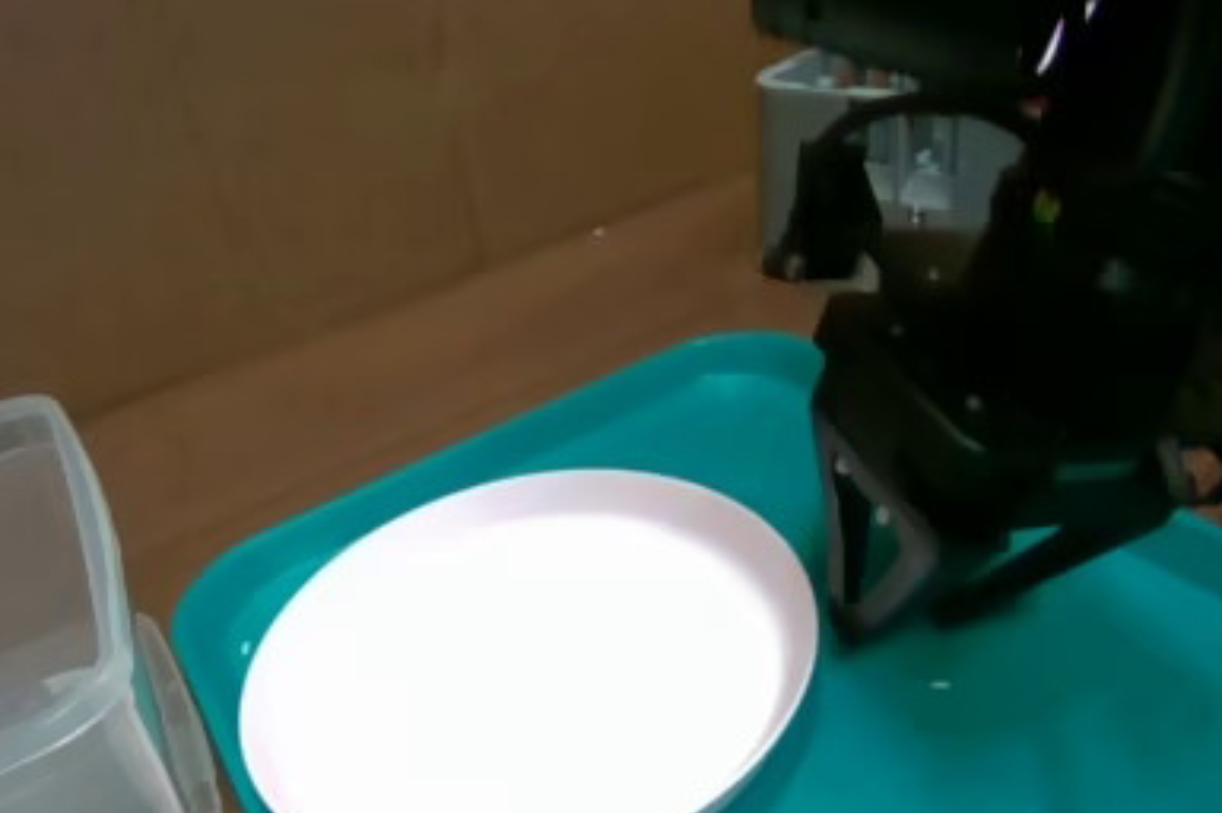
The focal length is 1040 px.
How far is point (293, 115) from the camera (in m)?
0.561
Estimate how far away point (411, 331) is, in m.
0.599
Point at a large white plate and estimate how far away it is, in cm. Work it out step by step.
Pixel: (534, 665)
Endpoints: (253, 776), (810, 590)
Size in pixels = √((810 − 253)² + (776 − 590)²) = 587 px
Physical size ≈ 18.3 cm
Distance = focal length × physical size / size in pixels = 1040 × 18.3 / 587 = 32.4 cm
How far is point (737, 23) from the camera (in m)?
0.679
